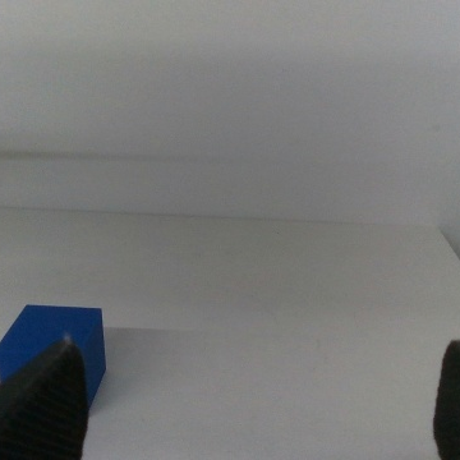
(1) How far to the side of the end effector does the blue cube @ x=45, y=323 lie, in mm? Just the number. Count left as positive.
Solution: +125
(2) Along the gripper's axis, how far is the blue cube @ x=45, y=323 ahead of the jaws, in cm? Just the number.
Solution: 22.6
